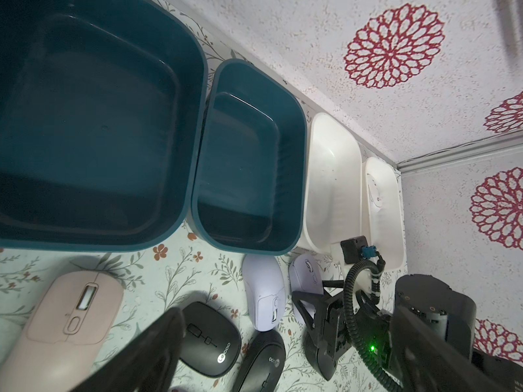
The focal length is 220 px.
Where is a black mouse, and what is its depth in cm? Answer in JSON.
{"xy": [262, 364], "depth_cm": 29.5}
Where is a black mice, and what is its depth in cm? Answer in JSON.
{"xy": [212, 342], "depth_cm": 25.6}
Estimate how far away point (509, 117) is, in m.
0.56
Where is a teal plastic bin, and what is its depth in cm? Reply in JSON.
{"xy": [249, 181], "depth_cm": 36.1}
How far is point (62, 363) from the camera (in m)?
0.17
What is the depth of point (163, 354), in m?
0.07
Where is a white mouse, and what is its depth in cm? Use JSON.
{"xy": [262, 276], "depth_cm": 31.3}
